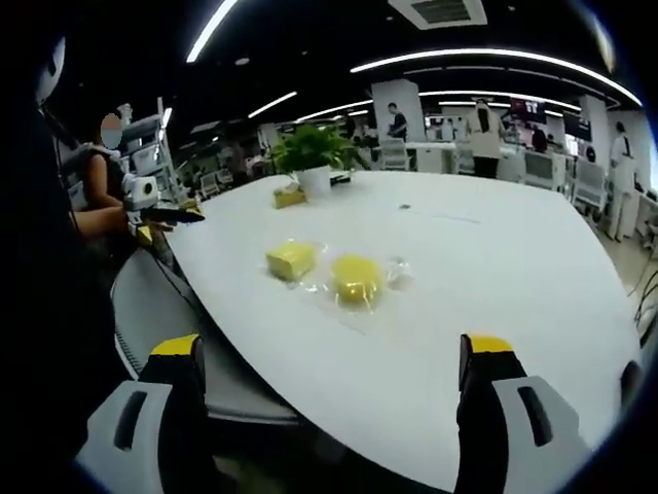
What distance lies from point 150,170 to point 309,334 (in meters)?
2.412

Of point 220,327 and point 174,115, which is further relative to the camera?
point 174,115

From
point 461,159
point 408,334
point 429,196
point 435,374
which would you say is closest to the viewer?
point 435,374

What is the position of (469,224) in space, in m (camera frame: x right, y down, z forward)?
(0.355, -0.048, 0.474)

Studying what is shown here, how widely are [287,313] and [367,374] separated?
16.5 centimetres

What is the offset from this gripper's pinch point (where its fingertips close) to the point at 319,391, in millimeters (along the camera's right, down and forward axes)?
(-24, 110, 74)

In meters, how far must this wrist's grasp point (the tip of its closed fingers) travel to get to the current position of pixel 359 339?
0.154

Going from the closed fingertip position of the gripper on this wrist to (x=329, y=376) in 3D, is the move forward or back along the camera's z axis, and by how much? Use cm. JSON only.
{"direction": "forward", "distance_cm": 9.2}

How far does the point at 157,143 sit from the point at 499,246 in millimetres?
2877

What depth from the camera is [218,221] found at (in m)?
0.911

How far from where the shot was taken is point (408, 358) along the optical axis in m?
0.219

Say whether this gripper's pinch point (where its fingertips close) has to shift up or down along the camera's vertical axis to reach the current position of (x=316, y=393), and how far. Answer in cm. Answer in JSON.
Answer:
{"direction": "down", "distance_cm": 11.1}

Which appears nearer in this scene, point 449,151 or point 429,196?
point 429,196

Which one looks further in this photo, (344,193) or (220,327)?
(344,193)

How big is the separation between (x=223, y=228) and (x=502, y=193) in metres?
1.119

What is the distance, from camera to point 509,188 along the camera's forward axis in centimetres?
67.7

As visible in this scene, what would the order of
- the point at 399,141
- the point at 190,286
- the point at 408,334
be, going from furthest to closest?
the point at 399,141
the point at 190,286
the point at 408,334

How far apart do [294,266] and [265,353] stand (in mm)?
181

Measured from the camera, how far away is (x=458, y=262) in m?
0.357

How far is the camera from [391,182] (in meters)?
0.959

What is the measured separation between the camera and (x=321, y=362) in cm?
23.9

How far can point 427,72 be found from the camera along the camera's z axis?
3902 millimetres

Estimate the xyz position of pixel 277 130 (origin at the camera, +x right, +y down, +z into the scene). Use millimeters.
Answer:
(-1366, -2901, 4923)

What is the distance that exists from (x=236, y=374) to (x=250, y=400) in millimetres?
80

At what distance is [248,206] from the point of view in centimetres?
105.2

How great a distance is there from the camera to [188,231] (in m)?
0.903

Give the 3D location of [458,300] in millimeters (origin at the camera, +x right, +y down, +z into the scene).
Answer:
(192, 85, 279)
